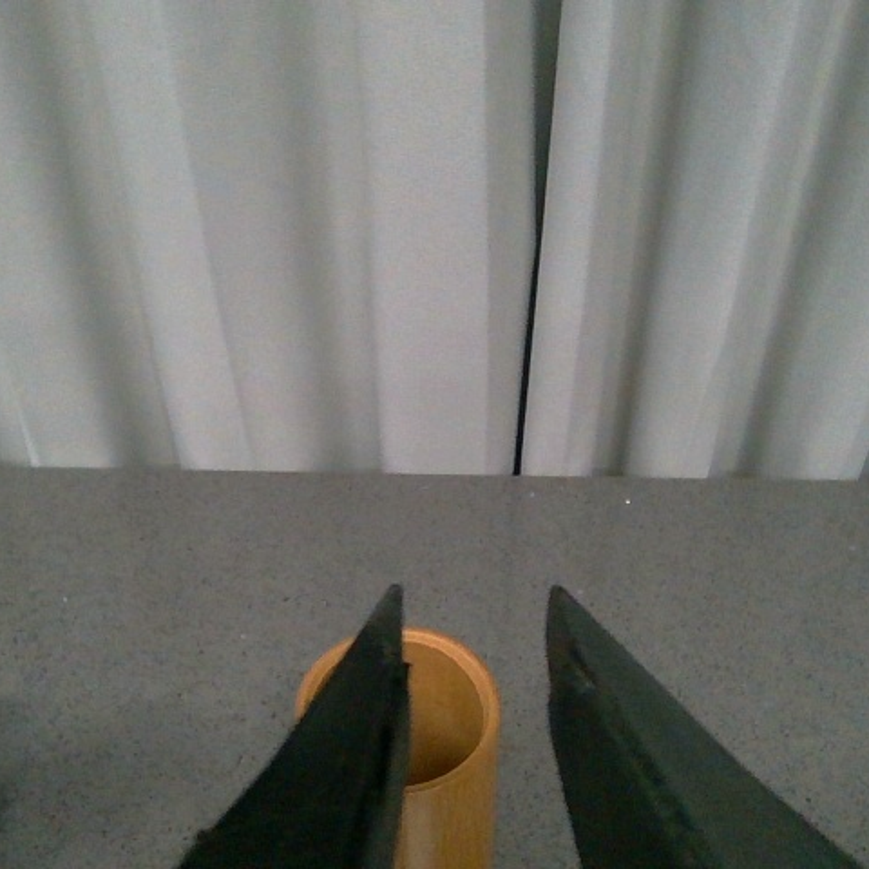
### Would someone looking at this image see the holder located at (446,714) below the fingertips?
Yes.

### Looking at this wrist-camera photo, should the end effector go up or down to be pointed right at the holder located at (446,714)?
Down.

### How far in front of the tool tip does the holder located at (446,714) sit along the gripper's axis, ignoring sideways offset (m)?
0.142 m.

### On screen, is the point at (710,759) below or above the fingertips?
Below.

